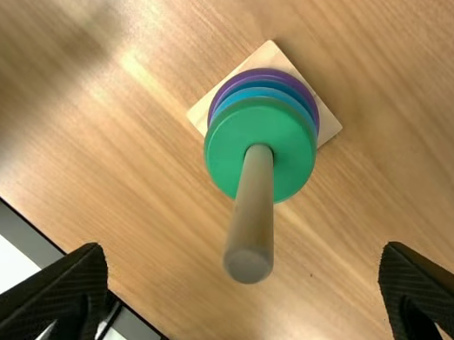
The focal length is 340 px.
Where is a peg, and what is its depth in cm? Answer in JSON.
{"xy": [250, 225], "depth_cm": 9.8}
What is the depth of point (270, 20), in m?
0.247
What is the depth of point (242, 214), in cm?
10.6
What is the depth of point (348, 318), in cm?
31.6
